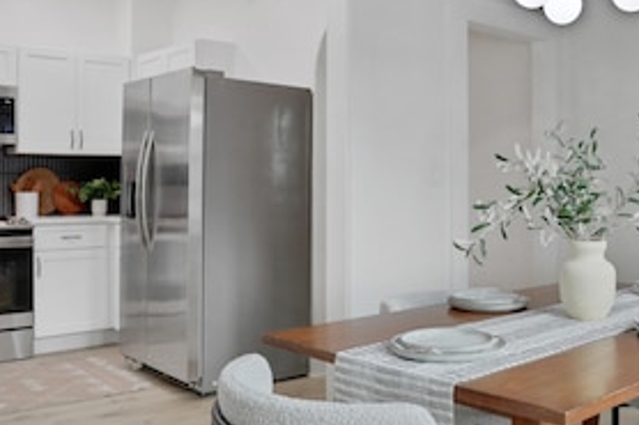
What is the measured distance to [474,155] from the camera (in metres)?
5.58

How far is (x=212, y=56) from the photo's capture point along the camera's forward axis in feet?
16.6

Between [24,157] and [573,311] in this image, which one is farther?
[24,157]

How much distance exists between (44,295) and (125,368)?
2.76ft

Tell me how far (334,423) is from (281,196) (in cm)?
322

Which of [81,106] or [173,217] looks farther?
[81,106]

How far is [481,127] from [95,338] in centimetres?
317

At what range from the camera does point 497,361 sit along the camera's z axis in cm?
179

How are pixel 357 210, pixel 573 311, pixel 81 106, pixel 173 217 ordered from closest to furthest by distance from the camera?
pixel 573 311, pixel 357 210, pixel 173 217, pixel 81 106

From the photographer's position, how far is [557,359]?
1.82 metres

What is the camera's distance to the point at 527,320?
230 centimetres

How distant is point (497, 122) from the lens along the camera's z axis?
535 centimetres

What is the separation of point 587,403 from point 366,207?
2.26m

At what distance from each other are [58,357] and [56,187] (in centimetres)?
132

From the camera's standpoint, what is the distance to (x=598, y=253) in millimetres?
2224

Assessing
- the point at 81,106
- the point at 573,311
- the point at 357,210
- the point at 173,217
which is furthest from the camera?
the point at 81,106

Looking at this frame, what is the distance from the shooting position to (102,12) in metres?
6.16

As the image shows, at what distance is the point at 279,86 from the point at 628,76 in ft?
6.81

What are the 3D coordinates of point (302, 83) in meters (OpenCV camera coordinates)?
(-0.10, -0.83, 4.80)

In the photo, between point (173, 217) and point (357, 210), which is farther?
point (173, 217)

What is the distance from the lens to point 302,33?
15.8 feet

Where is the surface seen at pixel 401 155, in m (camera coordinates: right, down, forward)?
(0.42, -0.30, 3.80)

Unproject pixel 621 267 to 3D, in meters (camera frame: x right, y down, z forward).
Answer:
(1.79, 0.32, 4.32)
